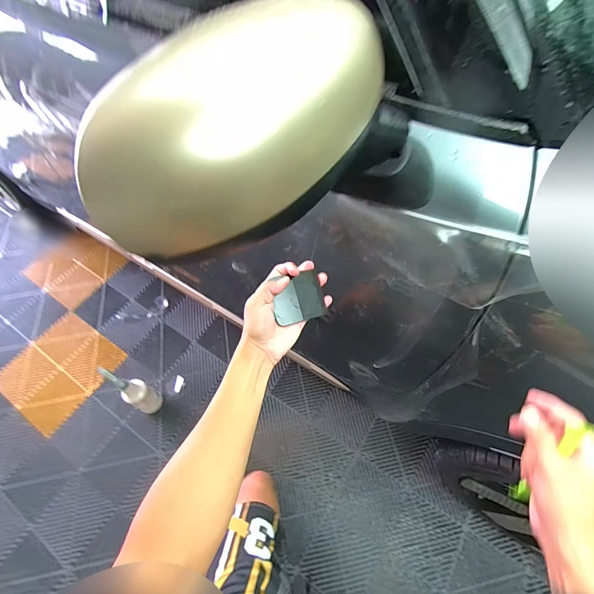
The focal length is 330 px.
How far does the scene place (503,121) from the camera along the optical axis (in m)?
0.358

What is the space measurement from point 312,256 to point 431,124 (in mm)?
239

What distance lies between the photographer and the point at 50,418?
4.617 ft

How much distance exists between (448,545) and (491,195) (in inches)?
48.73

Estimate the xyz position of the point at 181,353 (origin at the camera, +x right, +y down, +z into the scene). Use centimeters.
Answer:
(-51.6, 25.2, 147.1)

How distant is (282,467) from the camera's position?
48.46 inches

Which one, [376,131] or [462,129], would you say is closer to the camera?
[376,131]

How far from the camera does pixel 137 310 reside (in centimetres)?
165.1

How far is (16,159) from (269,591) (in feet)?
6.988

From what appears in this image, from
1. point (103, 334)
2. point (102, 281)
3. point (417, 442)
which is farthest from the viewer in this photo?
point (102, 281)

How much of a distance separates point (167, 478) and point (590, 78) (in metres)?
0.615

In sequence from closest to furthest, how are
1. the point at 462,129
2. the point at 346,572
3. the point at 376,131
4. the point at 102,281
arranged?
the point at 376,131, the point at 462,129, the point at 346,572, the point at 102,281

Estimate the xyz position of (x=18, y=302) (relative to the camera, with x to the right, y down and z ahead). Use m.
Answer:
(-1.517, 0.029, 1.793)

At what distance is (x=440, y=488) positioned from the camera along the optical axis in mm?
1187

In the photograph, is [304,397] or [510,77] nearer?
[510,77]

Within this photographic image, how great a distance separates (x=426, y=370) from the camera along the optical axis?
1.891 feet

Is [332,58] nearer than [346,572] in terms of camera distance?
Yes

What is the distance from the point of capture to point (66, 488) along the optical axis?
4.034 ft

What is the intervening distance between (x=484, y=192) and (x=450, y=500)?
120.7 centimetres

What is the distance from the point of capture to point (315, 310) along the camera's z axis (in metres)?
0.443

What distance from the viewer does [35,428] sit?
1.403 metres

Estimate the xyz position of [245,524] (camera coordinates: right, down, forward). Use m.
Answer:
(-0.086, 0.382, 0.553)

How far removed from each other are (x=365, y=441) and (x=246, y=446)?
105.0 cm
